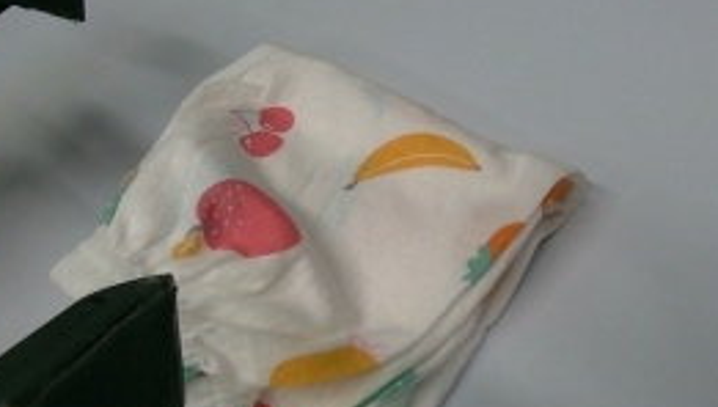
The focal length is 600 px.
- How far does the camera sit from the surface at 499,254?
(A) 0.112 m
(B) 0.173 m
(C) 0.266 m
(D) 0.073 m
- B
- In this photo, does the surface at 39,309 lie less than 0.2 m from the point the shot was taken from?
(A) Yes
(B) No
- B
